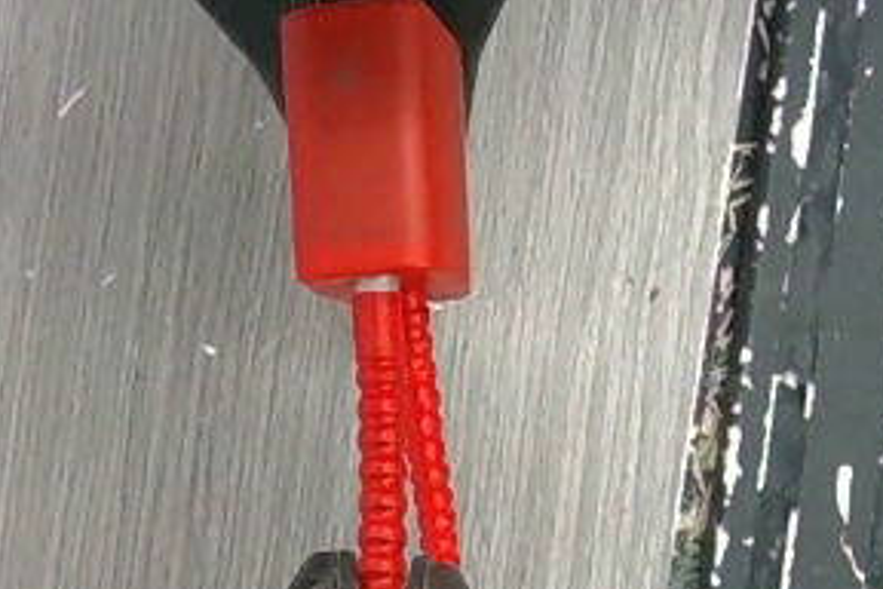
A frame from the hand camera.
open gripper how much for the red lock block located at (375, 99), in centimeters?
The red lock block located at (375, 99): about 1.9 centimeters.
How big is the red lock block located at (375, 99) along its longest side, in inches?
Roughly 1.2 inches.
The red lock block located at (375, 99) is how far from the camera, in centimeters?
Its depth is about 12.9 centimeters.
